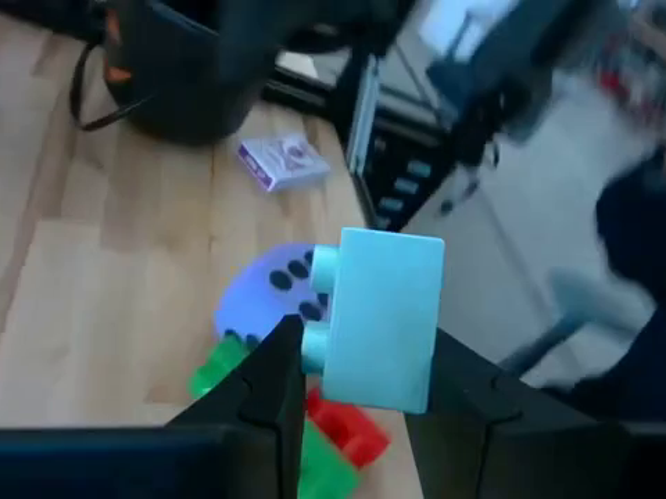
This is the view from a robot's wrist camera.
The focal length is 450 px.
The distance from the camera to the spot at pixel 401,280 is 0.08 metres.
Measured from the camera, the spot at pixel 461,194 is 2.70 metres away.
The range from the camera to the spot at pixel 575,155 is 4.14 metres.
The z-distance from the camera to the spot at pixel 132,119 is 0.43 metres.
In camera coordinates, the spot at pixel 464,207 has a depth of 2.62 metres.
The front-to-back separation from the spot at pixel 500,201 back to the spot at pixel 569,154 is 1.20 metres.
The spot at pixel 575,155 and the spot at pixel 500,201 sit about 1.75 metres from each other.
